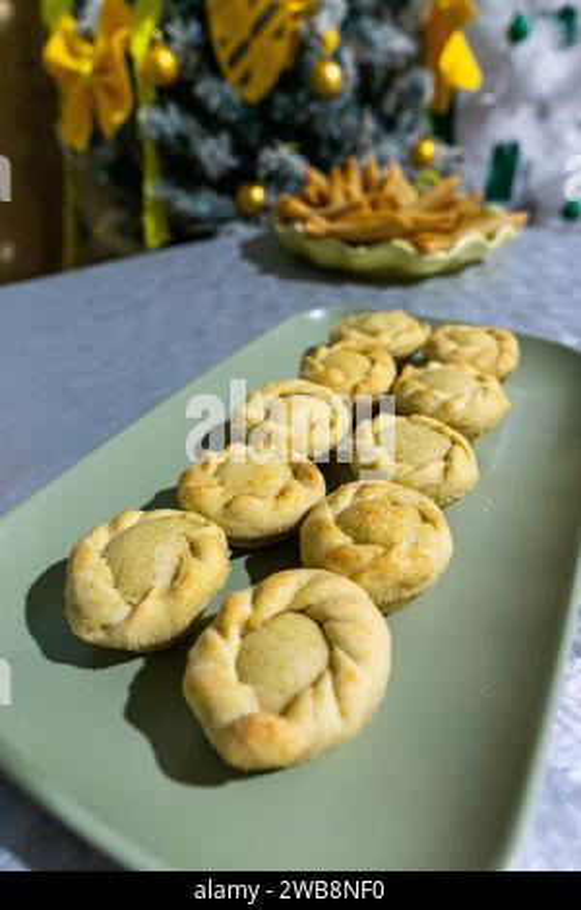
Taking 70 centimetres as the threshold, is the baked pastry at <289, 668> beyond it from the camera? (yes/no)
No.

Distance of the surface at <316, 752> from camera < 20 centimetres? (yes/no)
No.

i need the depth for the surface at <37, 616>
43.5 centimetres.

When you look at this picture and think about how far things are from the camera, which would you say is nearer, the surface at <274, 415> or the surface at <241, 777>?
The surface at <241, 777>.

